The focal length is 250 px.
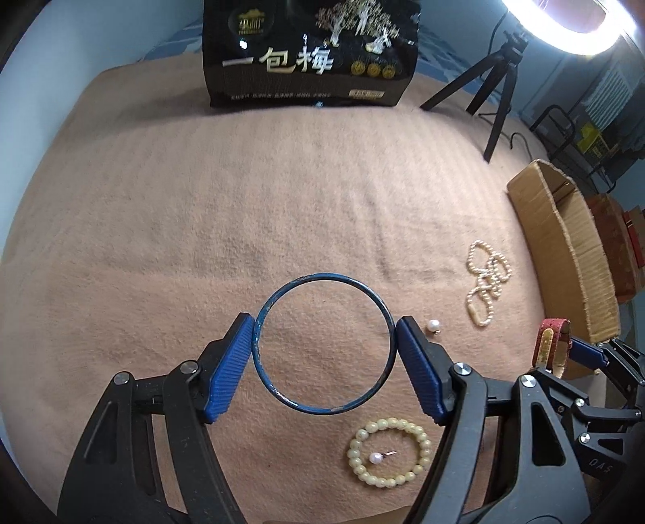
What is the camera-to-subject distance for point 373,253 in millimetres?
182

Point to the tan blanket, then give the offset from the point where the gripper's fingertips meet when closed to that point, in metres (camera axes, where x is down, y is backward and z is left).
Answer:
(242, 210), offset (-0.067, -0.047, 0.060)

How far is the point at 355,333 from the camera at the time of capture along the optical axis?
156 mm

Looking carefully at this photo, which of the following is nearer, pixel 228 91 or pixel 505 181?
pixel 228 91

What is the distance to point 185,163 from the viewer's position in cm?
18.6

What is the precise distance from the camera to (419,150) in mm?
247

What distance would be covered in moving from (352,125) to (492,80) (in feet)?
0.863

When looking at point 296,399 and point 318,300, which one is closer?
point 296,399

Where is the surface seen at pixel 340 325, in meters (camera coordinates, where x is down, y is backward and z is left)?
(0.047, -0.156, -0.012)

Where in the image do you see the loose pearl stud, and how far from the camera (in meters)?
(432, 325), 0.160 meters

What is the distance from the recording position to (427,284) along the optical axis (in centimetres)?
18.0

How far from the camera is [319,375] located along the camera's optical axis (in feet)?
0.464

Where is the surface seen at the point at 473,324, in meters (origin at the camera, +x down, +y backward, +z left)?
(0.059, -0.172, -0.125)

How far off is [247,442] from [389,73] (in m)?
0.365

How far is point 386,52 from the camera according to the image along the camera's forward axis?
20.6cm

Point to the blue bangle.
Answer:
[323,344]

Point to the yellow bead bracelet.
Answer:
(389, 454)

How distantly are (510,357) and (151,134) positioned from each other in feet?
1.366

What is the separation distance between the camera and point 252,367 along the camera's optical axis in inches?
5.37

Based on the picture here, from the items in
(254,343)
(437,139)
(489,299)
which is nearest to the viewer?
(254,343)

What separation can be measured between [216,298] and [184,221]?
6.6cm

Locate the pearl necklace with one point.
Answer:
(486, 288)
